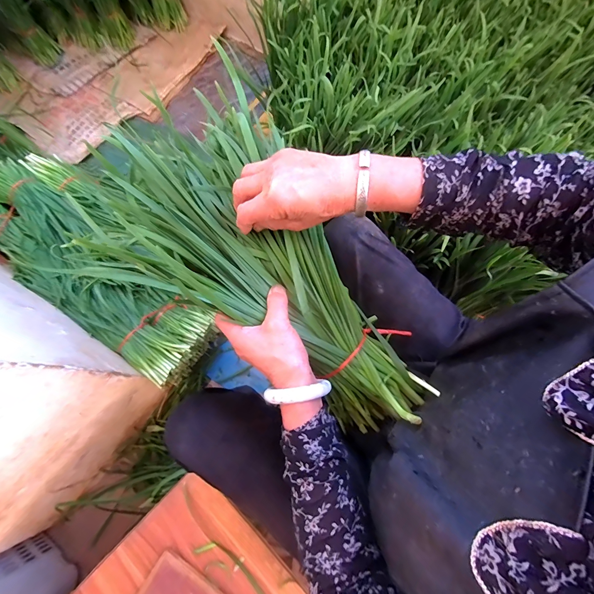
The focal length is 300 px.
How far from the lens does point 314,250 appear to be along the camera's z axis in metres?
0.364

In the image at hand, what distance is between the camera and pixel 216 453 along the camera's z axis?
37.9cm

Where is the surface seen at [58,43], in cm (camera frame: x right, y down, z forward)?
(-108.4, -115.6, 135.9)

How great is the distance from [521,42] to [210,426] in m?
0.869

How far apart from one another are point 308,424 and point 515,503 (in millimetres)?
164

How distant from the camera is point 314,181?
276mm

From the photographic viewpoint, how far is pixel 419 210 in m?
0.289

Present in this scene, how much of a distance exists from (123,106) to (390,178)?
4.518 ft

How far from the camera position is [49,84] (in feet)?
4.173

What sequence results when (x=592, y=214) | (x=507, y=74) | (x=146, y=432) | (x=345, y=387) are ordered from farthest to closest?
(x=146, y=432)
(x=507, y=74)
(x=345, y=387)
(x=592, y=214)

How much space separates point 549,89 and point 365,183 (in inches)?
22.63

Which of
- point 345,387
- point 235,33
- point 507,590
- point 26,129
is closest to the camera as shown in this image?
point 507,590

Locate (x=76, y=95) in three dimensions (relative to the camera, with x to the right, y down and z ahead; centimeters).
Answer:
(-92.0, -84.1, 124.9)

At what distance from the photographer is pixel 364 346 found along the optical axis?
0.374m

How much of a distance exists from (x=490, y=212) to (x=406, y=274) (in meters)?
0.195

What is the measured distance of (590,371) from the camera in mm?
193

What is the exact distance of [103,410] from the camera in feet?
1.998

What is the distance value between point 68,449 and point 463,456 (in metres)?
0.700

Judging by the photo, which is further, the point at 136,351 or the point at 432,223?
the point at 136,351

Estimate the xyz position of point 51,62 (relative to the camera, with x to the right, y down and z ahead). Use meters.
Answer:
(-1.085, -1.037, 1.322)

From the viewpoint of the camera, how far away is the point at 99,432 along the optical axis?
64.2 cm

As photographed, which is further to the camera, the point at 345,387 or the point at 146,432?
the point at 146,432

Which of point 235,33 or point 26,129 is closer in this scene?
point 26,129
